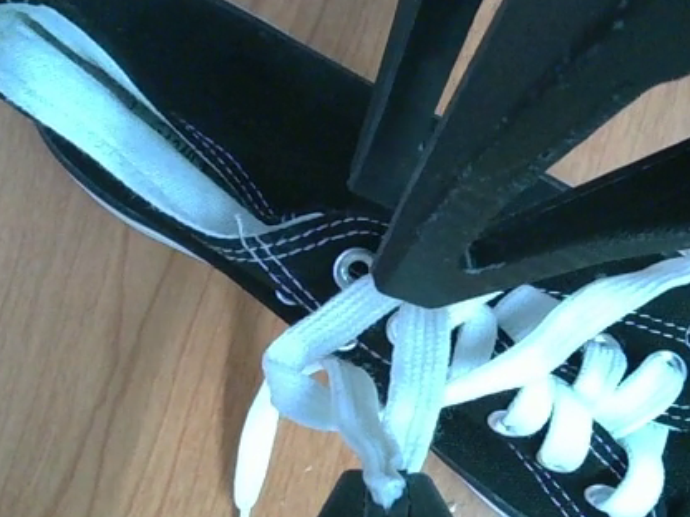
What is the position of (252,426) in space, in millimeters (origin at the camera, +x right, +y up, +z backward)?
(-26, -48, -187)

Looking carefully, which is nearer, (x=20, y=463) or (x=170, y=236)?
(x=170, y=236)

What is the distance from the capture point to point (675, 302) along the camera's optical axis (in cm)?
16.1

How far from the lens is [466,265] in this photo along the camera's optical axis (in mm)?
105

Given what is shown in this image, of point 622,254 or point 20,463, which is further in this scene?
point 20,463

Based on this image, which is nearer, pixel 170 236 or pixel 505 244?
pixel 505 244

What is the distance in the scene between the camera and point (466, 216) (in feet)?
0.297

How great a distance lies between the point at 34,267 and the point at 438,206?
5.78 inches

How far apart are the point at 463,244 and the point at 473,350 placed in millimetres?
45

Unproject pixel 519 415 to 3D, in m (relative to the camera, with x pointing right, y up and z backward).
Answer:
(0.038, -0.034, -0.139)

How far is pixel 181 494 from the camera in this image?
192 mm

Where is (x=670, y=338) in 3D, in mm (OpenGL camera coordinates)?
(82, -20, -158)

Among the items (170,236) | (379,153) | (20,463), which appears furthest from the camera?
(20,463)

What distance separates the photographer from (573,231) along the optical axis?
9.7 centimetres

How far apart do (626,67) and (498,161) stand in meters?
0.021

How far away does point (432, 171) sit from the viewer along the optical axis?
9.1cm

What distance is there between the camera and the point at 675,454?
0.492 feet

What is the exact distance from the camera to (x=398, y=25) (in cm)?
10.5

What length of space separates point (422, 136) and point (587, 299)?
5.0 cm

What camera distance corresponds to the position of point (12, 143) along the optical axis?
19.5cm

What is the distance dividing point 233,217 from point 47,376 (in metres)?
0.088

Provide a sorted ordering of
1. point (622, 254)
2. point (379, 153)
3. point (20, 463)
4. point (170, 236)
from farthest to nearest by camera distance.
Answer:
point (20, 463), point (170, 236), point (379, 153), point (622, 254)

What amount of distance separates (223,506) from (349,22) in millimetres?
148
